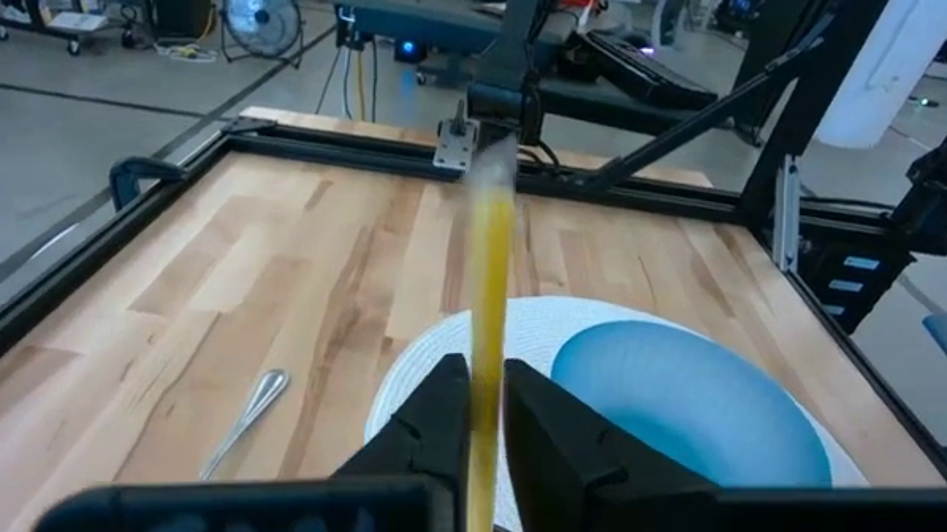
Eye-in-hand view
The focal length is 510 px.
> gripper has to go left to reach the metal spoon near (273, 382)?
Yes
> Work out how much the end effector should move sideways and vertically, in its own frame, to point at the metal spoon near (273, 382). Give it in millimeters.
Left by 141 mm and down by 143 mm
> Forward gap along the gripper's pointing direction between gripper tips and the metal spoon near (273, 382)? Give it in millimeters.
Approximately 244 mm
